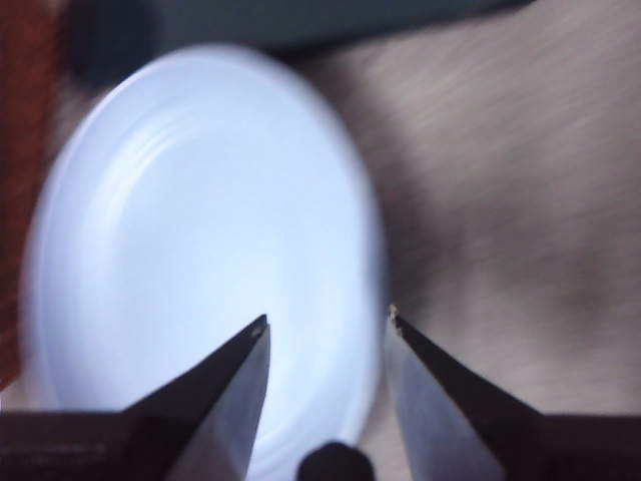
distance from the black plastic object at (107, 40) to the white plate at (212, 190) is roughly 118 millimetres
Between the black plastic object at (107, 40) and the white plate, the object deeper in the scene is the black plastic object.
